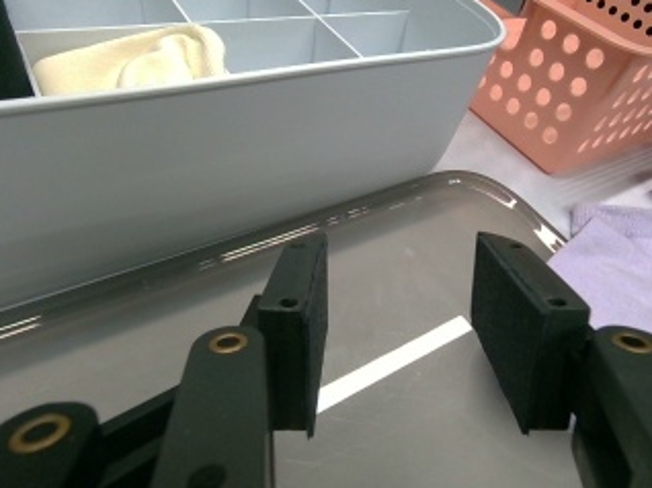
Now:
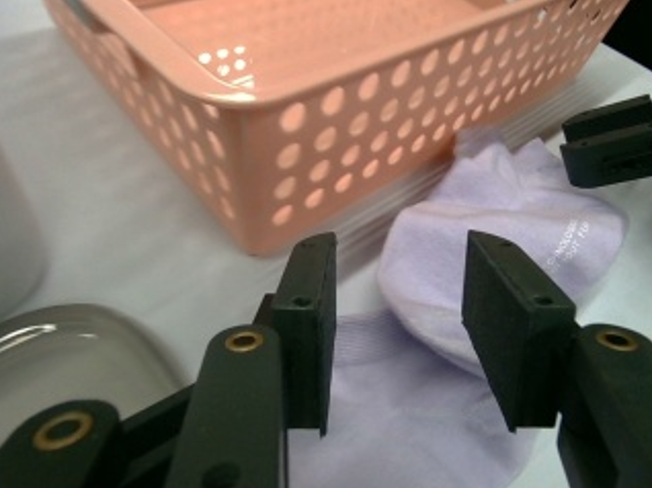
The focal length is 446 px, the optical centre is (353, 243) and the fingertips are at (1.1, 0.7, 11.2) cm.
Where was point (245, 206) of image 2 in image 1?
[568, 133]
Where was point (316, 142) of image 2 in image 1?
[631, 96]
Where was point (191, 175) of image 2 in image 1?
[512, 117]
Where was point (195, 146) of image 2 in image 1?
[544, 91]
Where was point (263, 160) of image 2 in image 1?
[605, 100]
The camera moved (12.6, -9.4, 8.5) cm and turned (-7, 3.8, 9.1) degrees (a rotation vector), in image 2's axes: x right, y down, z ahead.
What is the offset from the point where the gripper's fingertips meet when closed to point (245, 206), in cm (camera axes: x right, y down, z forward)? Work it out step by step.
In image 1: (568, 133)
Lens distortion: small
Corrected for the turn = (568, 133) rotated by (7, -3.8, -9.1) degrees = (517, 46)
Disparity in x = 517 - 245 = 272 px
Pixels from centre = 517 - 353 = 164 px
Depth = (focal length * move right - pixels from centre * move ahead) / disparity = (446 * 12.6 - 164 * 8.5) / 272 = (5619.6 - 1394) / 272 = 4225.6 / 272 = 15.5 cm
Right of the camera = (x - centre x) * depth / focal length = (245 - 353) * 15.5 / 446 = -3.8 cm
Down from the camera = (y - centre y) * depth / focal length = (206 - 243) * 15.5 / 446 = -1.3 cm
Offset = (right, down, depth) - fingertips = (-3.8, -1.3, 15.5) - (1.1, 0.7, 11.2) = (-4.9, -2.0, 4.3) cm
Between the fingers? no
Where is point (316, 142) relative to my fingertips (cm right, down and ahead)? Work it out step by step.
In image 1: (631, 96)
Lens distortion: small
Corrected for the turn = (631, 96) rotated by (7, -3.8, -9.1) degrees = (574, -2)
Disparity in x = 574 - 316 = 258 px
Pixels from centre = 574 - 353 = 221 px
Depth = (focal length * move right - pixels from centre * move ahead) / disparity = (446 * 12.6 - 221 * 8.5) / 258 = (5619.6 - 1878.5) / 258 = 3741.1 / 258 = 14.5 cm
Right of the camera = (x - centre x) * depth / focal length = (316 - 353) * 14.5 / 446 = -1.2 cm
Down from the camera = (y - centre y) * depth / focal length = (142 - 243) * 14.5 / 446 = -3.3 cm
Offset = (right, down, depth) - fingertips = (-1.2, -3.3, 14.5) - (1.1, 0.7, 11.2) = (-2.3, -4.0, 3.3) cm
Between the fingers? no
